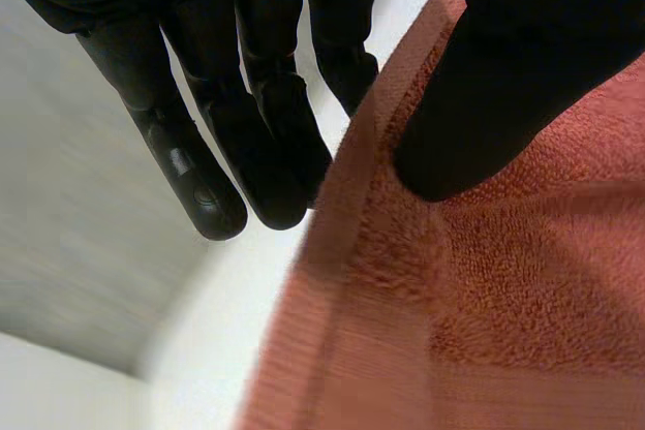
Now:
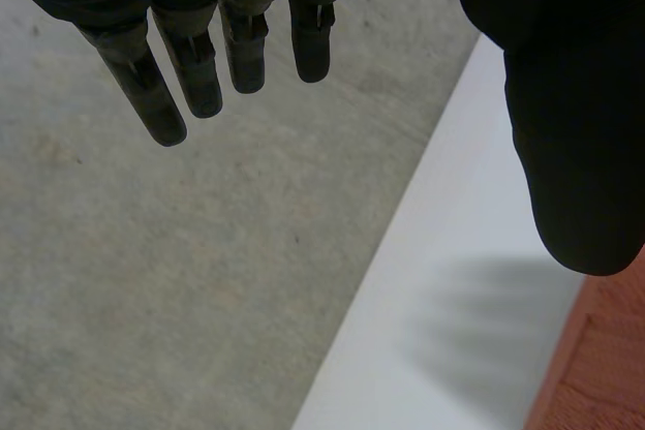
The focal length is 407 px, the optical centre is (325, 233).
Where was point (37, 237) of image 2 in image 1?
out of view
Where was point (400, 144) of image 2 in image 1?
[314, 79]
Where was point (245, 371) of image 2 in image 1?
[158, 255]
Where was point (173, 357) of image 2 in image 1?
[93, 237]
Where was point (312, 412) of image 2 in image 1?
[214, 290]
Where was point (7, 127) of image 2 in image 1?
out of view
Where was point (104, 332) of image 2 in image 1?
[26, 210]
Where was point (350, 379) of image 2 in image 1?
[248, 267]
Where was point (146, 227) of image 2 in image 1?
[70, 118]
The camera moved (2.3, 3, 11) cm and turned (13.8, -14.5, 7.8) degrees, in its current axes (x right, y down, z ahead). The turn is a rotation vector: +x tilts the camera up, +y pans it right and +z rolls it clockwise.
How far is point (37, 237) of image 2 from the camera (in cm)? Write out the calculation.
In image 1: out of view, so can't triangulate
Depth ≈ 46.3 cm
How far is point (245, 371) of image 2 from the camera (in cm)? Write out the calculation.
In image 1: (158, 255)
Lens distortion: small
Corrected for the turn = (158, 255) rotated by (-13.8, 14.5, -7.8) degrees = (275, 367)
Disparity in x = 275 - 245 = 30 px
Pixels from centre = 275 - 325 = -50 px
Depth = (focal length * move right - pixels from centre * move ahead) / disparity = (407 * 2.3 - (-50) * 11) / 30 = (936.1 - (-550)) / 30 = 1486.1 / 30 = 49.5 cm
